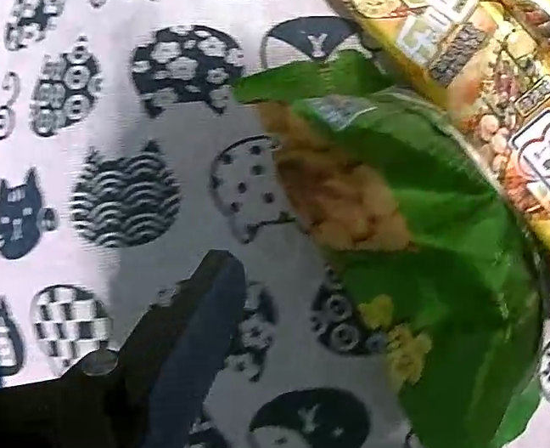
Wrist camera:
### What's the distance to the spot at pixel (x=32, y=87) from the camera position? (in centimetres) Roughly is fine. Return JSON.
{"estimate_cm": 19}

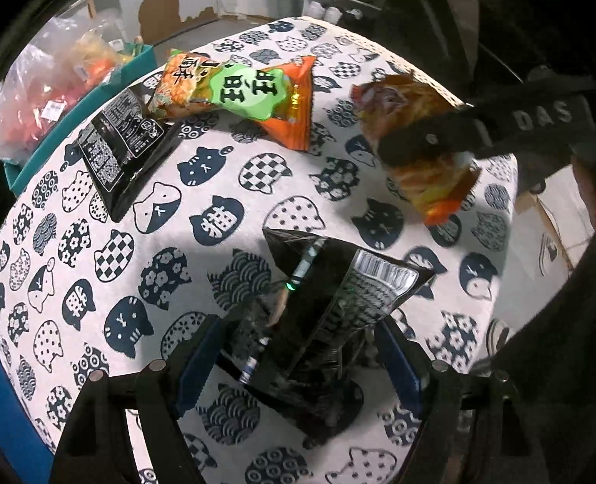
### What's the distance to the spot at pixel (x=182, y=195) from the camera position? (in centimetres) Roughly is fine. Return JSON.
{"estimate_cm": 16}

